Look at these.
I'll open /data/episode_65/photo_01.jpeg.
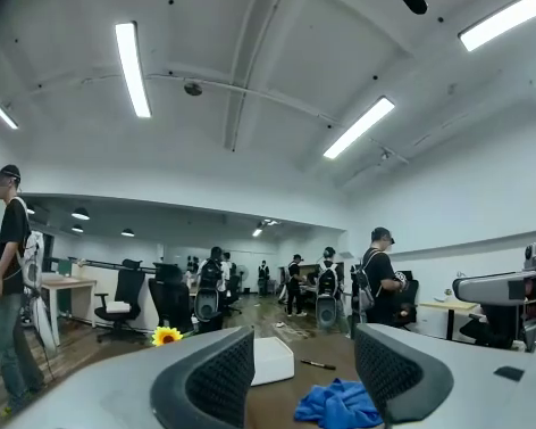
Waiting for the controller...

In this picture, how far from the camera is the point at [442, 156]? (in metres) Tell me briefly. About 1.76 m from the camera.
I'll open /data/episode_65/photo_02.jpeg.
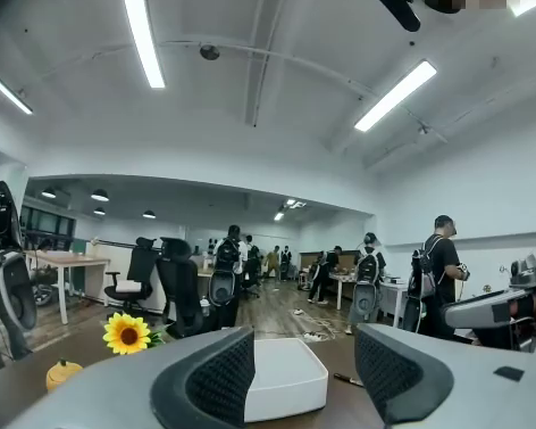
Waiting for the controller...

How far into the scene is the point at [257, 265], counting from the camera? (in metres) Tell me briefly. I'd estimate 4.06 m.
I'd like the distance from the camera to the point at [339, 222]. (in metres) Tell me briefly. Around 4.36 m.
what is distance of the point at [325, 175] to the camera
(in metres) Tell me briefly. 3.08 m.
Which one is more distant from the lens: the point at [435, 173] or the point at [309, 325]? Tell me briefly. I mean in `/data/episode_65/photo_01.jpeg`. The point at [309, 325] is the farther one.
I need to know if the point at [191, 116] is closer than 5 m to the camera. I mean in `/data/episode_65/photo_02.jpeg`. Yes
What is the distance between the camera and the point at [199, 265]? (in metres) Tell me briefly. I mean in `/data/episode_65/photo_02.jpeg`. The depth is 2.85 m.
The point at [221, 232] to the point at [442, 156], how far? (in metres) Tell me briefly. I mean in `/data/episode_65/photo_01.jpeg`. Straight line: 5.50 m.
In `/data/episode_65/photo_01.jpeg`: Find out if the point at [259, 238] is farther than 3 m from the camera Yes
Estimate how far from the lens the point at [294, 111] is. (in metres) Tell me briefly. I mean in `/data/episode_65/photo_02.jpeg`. Close to 2.72 m.
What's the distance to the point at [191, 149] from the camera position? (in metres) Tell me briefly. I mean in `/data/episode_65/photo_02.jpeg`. About 2.83 m.
